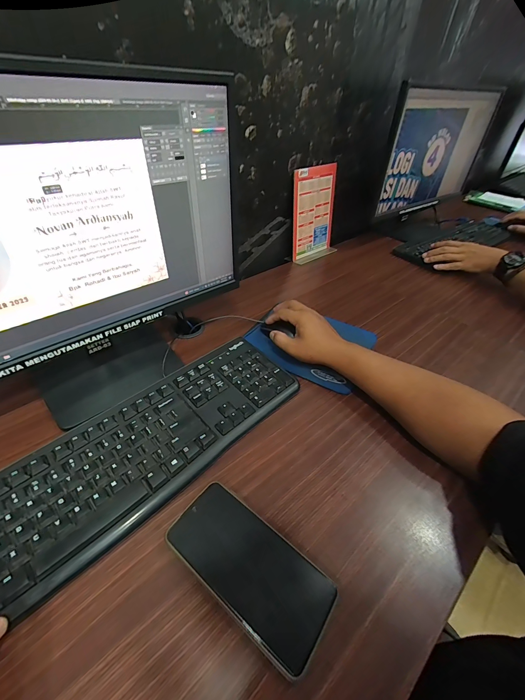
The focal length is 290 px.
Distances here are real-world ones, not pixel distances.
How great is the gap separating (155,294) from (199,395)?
0.555 feet

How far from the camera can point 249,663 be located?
245mm

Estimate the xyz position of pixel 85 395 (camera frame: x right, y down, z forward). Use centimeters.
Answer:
(-25.9, 6.6, 43.1)

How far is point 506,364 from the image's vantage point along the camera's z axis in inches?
20.67

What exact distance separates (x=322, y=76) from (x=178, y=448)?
735mm

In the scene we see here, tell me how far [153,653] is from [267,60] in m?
0.795

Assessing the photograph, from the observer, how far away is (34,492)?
316 millimetres

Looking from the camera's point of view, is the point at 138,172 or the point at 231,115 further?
the point at 231,115

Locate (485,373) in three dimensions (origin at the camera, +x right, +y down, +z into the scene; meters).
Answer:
(0.407, 0.044, 0.539)

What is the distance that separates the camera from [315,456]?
385mm

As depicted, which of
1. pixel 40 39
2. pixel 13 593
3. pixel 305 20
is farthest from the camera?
pixel 305 20

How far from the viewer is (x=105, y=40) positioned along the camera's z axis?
1.199ft

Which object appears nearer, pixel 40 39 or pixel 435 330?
pixel 40 39

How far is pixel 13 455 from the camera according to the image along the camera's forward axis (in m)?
0.367

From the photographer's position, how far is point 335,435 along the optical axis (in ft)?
1.334

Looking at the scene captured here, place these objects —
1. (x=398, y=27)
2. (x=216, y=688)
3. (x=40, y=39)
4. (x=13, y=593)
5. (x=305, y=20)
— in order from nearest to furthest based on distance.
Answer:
(x=216, y=688) → (x=13, y=593) → (x=40, y=39) → (x=305, y=20) → (x=398, y=27)

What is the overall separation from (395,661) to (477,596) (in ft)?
2.706

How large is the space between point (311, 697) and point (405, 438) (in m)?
0.278

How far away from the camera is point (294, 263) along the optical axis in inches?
31.17

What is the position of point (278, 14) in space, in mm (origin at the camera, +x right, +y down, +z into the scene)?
(26, -538, 474)

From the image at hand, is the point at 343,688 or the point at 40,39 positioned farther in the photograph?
the point at 40,39

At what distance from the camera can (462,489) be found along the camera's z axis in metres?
0.355

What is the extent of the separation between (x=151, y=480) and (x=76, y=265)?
0.268m
